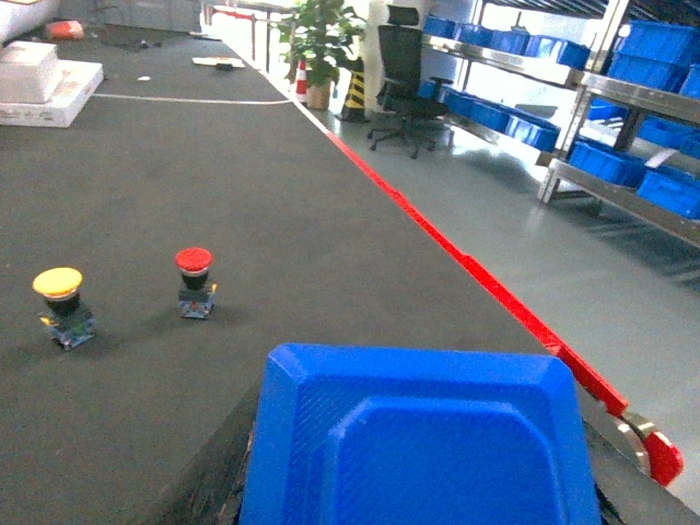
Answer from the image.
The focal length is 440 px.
**What's the range from the camera to the black conveyor belt at (273, 208)?**
roughly 0.805 m

**Kindly provide the distance between the surface at (30, 210) and the black conveyor belt at (273, 208).**
roughly 0.374 m

**How far is the red button at (194, 279) from the yellow button at (60, 294)?**
roughly 0.123 m

**Is the surface at (269, 296) or the yellow button at (60, 294) the nearer one?**
the yellow button at (60, 294)

**Looking at this photo, what's the depth of the red button at (194, 279)?**
roughly 0.485 m

**For my depth test, please say which of the surface at (2, 272) and the surface at (30, 210) is the farther object.**
the surface at (30, 210)

**how far past the surface at (548, 446) is the surface at (34, 158), depth-wise**
roughly 0.783 m

**How far from the camera would you say the surface at (264, 462) is?**
roughly 0.064 m

